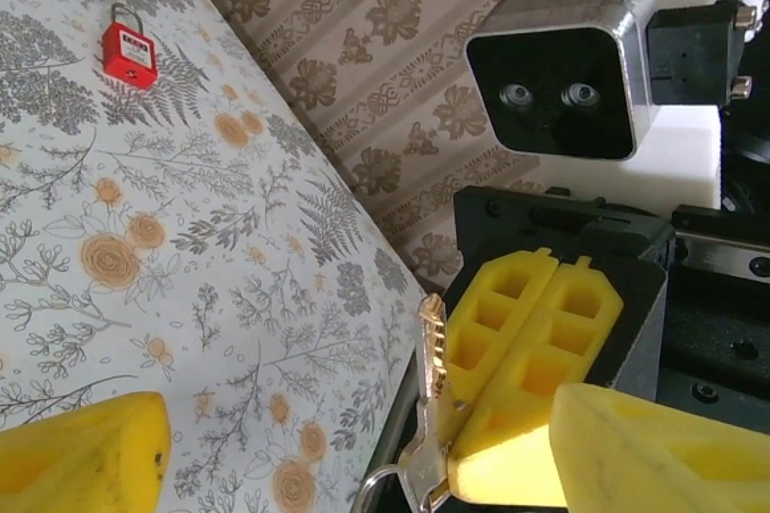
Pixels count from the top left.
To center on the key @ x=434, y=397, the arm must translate right.
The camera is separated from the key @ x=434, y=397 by 119 mm.
